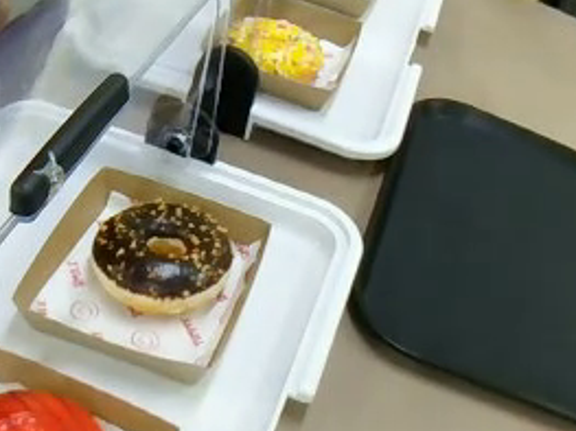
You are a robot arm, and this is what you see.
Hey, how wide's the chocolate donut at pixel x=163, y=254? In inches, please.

Approx. 3.4 inches.

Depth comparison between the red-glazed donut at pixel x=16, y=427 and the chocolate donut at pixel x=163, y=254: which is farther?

The chocolate donut.

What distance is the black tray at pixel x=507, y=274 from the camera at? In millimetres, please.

Approx. 614 millimetres.

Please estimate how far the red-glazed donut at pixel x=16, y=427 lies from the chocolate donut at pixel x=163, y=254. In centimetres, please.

Approx. 16.7 centimetres.

